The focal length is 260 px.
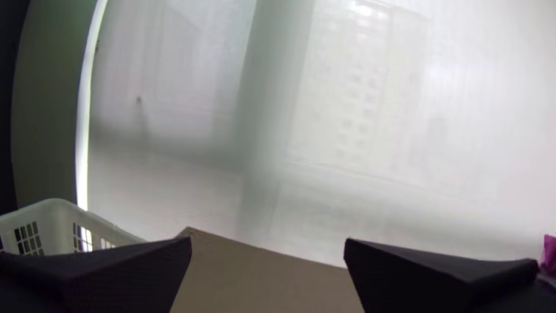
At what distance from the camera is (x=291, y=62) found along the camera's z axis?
54.8 centimetres

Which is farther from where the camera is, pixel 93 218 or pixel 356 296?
pixel 93 218

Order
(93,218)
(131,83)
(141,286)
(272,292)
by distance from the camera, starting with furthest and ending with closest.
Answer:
(131,83) → (93,218) → (272,292) → (141,286)

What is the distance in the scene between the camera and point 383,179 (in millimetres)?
574

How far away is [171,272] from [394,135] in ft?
1.871

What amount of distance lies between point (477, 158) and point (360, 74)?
0.379 metres

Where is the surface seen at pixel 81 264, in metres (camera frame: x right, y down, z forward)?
(-0.047, 0.025, 0.045)

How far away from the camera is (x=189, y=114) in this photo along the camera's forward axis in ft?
1.923

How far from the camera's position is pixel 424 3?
1.578 feet

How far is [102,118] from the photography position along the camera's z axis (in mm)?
609

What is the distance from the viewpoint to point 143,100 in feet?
1.932

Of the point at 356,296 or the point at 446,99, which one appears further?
the point at 446,99

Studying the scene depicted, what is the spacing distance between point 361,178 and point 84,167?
789mm

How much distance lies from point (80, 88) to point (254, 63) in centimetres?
52.7

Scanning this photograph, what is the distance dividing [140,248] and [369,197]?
58.2 cm

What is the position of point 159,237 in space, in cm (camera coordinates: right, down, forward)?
(-33.4, 22.2, 65.2)

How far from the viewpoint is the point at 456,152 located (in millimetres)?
540

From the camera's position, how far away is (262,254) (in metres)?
0.531

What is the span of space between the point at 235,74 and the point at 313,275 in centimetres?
46.4

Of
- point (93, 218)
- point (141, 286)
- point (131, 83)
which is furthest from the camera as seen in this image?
point (131, 83)

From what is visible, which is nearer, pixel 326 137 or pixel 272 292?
pixel 272 292

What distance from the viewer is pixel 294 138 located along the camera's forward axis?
1.902 ft

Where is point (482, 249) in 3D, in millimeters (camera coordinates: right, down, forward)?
(617, 259, 562)
